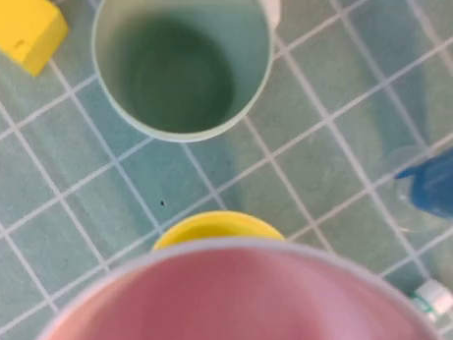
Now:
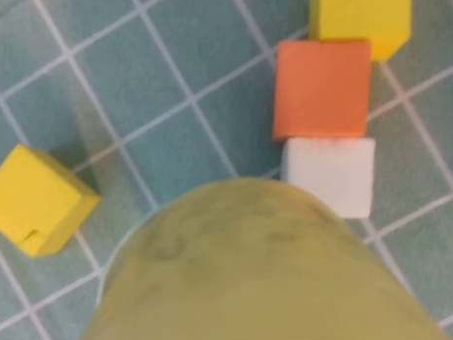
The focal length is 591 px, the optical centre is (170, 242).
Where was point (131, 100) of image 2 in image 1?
out of view
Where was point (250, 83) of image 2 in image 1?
out of view
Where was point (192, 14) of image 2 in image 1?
out of view
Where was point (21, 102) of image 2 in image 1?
out of view
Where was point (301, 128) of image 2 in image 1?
out of view
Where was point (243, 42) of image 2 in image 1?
out of view
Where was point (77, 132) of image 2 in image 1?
out of view
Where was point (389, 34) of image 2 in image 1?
out of view
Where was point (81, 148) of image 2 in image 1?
out of view
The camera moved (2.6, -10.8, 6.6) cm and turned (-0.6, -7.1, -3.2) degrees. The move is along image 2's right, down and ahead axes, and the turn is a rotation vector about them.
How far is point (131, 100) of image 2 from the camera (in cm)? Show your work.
Match in image 1: out of view, so can't triangulate
Depth by eye ≈ 28.1 cm
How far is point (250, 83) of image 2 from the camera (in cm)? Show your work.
Match in image 1: out of view, so can't triangulate
Depth by eye ≈ 27.3 cm
